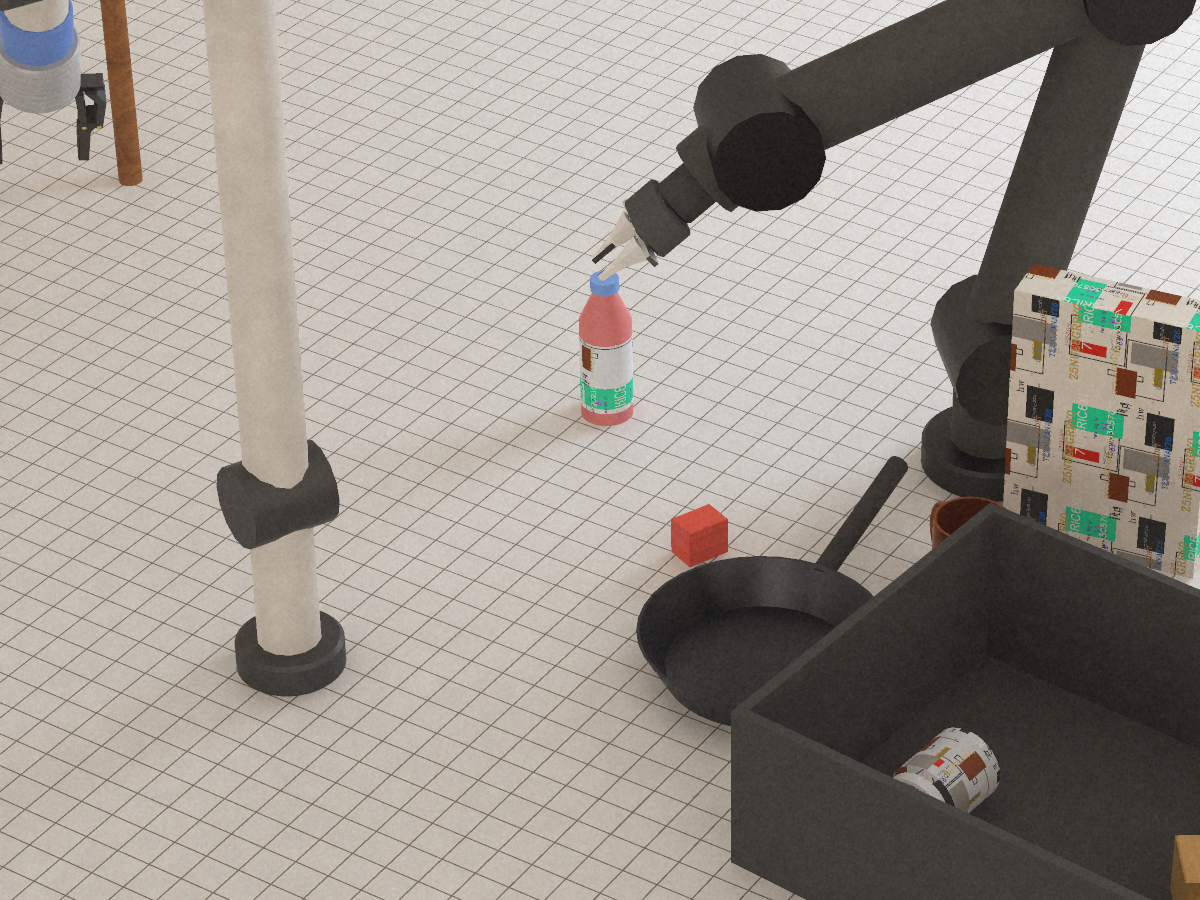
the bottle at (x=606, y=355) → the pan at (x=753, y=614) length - 0.4 meters
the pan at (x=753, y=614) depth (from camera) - 3.6 meters
